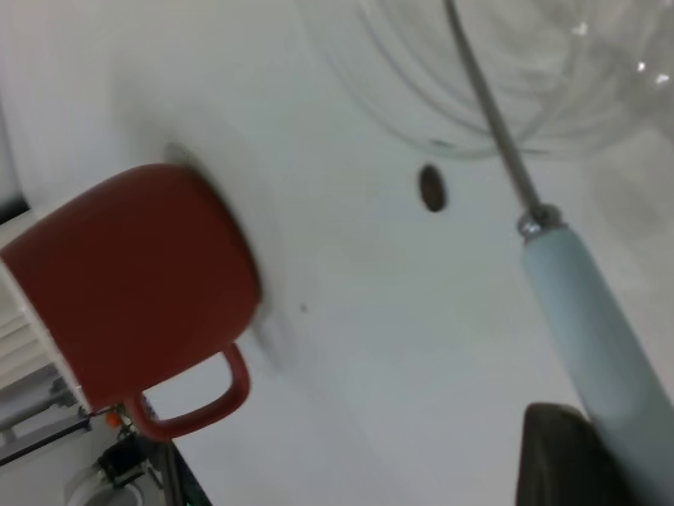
Question: Is it more than 6.4 centimeters from the camera to the cup lid at pixel (552, 53)?
Answer: Yes.

Question: What is the depth value of the spot at (508, 240), in centimetres?
Answer: The depth is 18.3 centimeters.

Question: nearer the camera? the blue spoon at pixel (603, 342) or the red cup at pixel (129, 280)
Answer: I'd say the blue spoon.

Question: How far away does the spot at (253, 403) sit from the point where this was shot, in centimetres?
Answer: 47.6 centimeters, roughly.

Question: How far from the spot at (165, 374) is the cup lid at pixel (552, 53), in centimetres?
Answer: Straight line: 23.5 centimeters.

Question: Say the depth of the spot at (120, 87). Measure in centimetres.
Answer: I'd say 37.3 centimeters.

